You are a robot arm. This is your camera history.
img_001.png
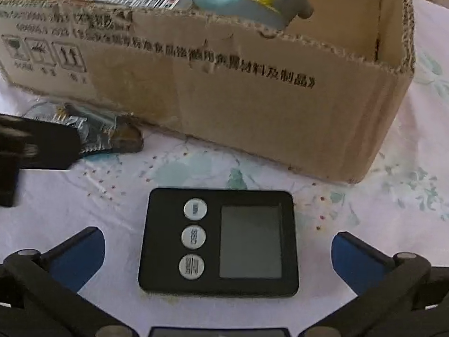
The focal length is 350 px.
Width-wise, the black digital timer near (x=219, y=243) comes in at 6.8 centimetres.
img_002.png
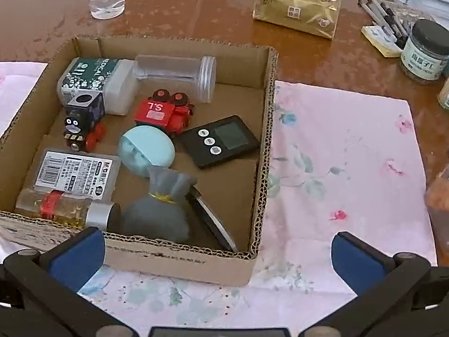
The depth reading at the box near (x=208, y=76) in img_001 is 14.7 centimetres.
